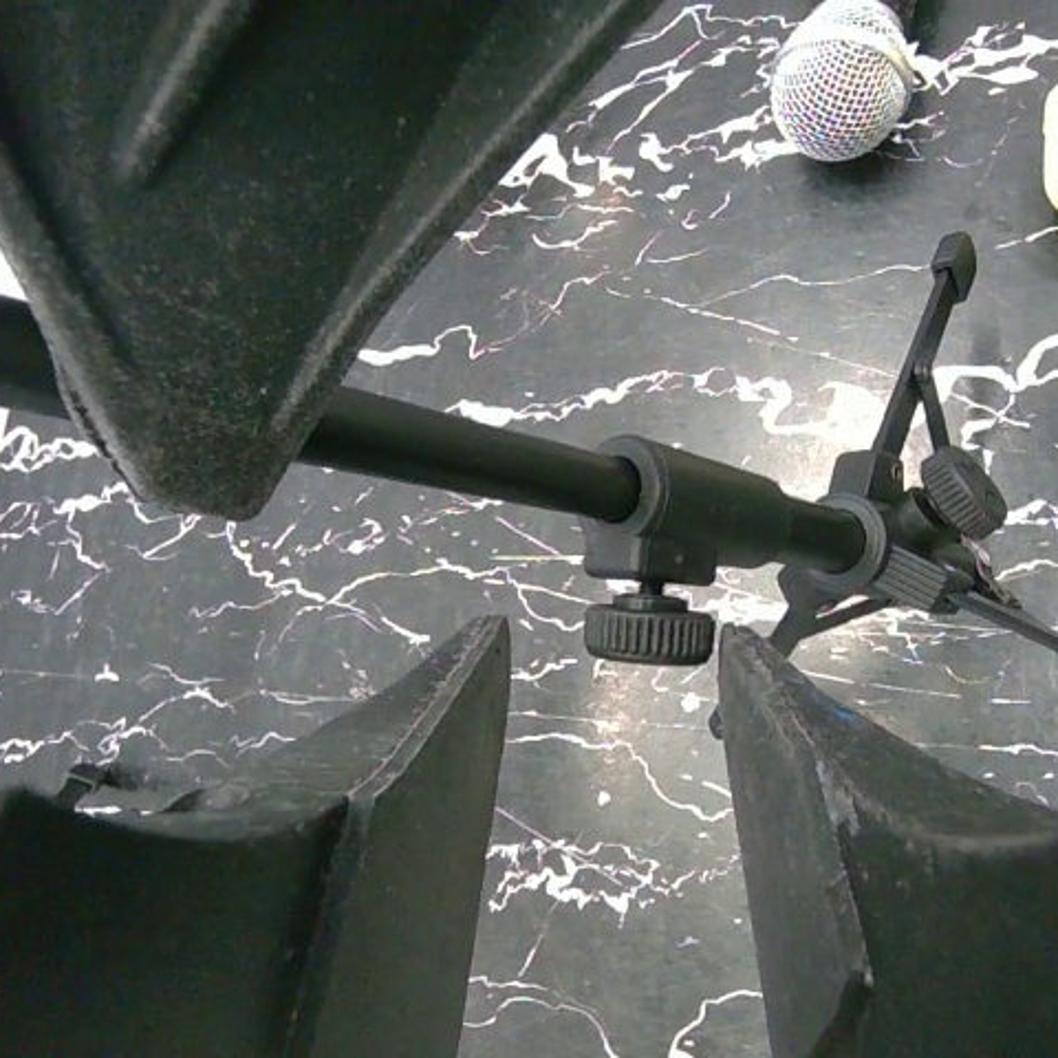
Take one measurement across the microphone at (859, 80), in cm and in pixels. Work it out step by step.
Physical size ≈ 5.0 cm
Edge pixels: (772, 80), (913, 80)
Apparent size = 913 − 772 = 141 px
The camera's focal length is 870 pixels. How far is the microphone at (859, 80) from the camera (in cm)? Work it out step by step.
Distance from the camera = focal length × physical size ÷ apparent size = 870 × 5.0 ÷ 141 = 30.9 cm
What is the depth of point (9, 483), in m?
0.51
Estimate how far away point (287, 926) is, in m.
0.05
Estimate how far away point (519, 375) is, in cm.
37.8
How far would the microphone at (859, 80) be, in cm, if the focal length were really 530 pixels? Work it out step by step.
Distance from the camera = focal length × physical size ÷ apparent size = 530 × 5.0 ÷ 141 = 18.8 cm
